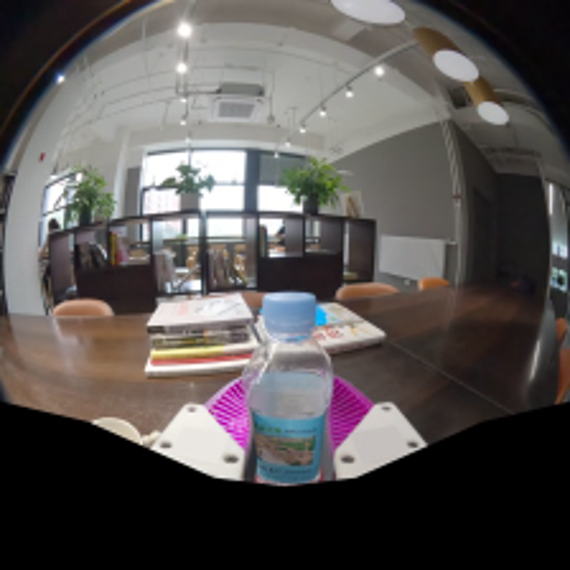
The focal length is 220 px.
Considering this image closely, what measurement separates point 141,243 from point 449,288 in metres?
6.43

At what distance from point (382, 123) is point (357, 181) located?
164.8 cm

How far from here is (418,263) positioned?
335.5 cm

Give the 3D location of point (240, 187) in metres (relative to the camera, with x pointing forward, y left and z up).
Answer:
(5.637, 1.245, 2.673)

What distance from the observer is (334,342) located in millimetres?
475

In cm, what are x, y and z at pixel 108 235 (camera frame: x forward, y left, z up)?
(117.2, 126.9, 34.9)

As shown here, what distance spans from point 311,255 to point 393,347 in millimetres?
1287

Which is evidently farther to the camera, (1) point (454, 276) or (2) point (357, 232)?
(1) point (454, 276)

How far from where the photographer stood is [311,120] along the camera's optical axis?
4369 millimetres

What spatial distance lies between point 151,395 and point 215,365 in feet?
0.47

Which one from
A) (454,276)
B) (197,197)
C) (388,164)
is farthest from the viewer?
(388,164)

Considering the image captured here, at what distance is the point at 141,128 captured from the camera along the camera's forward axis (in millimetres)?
3687

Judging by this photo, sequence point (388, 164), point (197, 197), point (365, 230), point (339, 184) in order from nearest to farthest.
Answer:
1. point (197, 197)
2. point (339, 184)
3. point (365, 230)
4. point (388, 164)

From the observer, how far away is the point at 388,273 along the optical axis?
409.9cm

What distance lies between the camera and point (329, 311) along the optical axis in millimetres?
652

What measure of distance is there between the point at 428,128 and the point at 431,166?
81.0 centimetres

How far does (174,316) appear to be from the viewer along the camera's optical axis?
464 millimetres

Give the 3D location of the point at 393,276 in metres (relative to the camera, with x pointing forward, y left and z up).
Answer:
(3.993, -2.092, 0.160)

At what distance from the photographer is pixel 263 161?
5.66 metres

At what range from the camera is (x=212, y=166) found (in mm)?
5249

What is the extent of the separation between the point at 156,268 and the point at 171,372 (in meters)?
1.25

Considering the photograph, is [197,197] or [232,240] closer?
[197,197]
